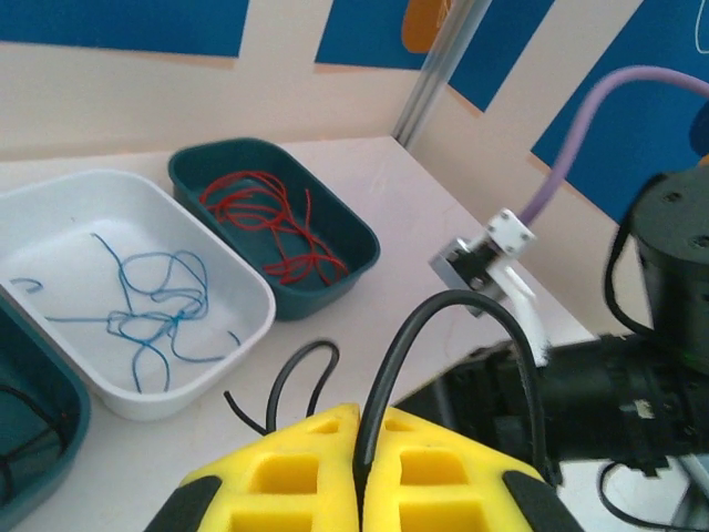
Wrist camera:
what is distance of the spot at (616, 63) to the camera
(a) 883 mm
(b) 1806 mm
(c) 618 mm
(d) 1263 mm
c
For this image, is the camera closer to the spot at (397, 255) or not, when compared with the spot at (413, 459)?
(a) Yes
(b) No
b
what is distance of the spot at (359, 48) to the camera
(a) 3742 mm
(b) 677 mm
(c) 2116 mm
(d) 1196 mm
b
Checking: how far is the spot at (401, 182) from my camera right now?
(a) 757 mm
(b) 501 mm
a
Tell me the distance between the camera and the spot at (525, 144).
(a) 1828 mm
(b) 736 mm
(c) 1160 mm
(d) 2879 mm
b
